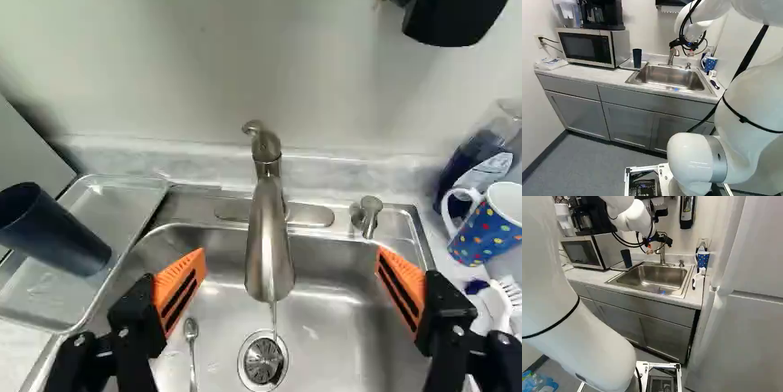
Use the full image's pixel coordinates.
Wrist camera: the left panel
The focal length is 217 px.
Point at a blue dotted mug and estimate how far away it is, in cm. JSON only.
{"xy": [500, 226], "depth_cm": 29.9}
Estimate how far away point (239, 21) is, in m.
0.30
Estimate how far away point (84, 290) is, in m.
0.37
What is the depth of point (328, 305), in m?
0.53
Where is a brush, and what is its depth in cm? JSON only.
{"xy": [514, 296], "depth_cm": 30.9}
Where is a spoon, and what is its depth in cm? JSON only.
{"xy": [193, 357], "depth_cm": 47.1}
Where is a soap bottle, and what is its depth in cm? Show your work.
Location: (483, 162)
Edge pixels: (465, 140), (506, 174)
Size in the image = √((506 − 465)² + (174 − 140)²) = 53 px
Actual size ≈ 8.1 cm
Distance = focal length × actual size / size in the image = 217 × 8.1 / 53 = 33.2 cm
